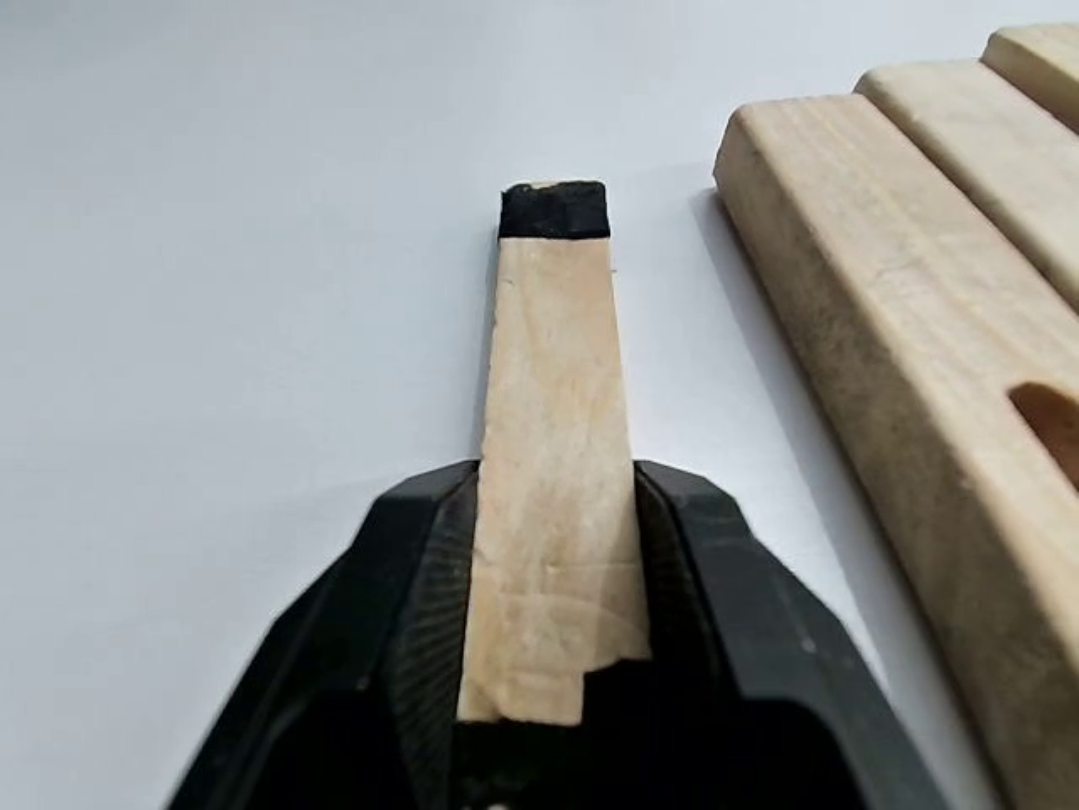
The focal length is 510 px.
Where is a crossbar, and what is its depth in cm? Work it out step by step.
Pixel: (557, 407)
Endpoints: (481, 447), (631, 460)
Span in pixels = sqrt((631 - 481)^2 + (460 - 447)^2) = 151 px
Actual span: about 2.8 cm
Depth = focal length * actual span / span in pixels = 510 * 2.8 / 151 = 9.5 cm
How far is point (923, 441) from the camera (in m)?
0.084
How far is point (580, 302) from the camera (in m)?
0.113
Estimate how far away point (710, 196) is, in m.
0.150
